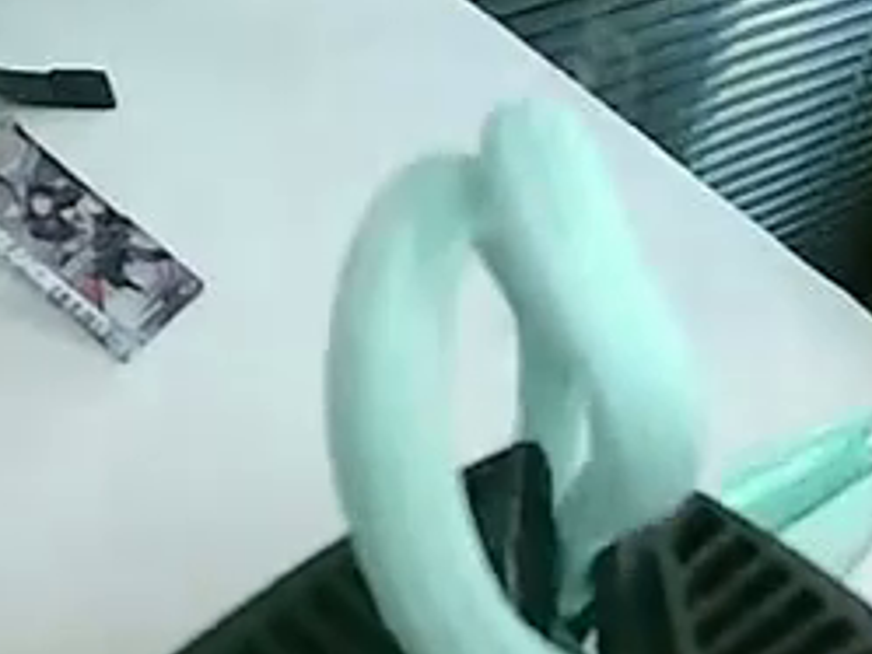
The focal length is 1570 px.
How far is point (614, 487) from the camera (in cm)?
12.5
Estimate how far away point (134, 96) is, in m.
0.662
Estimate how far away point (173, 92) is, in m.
0.669
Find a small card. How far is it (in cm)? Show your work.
Location: (15, 194)
Edges: (24, 274), (92, 194)
Apparent size = √((92 - 24)² + (274 - 194)²) = 105 px
Physical size ≈ 3.8 cm
Distance = focal length · physical size / apparent size = 1570 · 3.8 / 105 = 56.8 cm
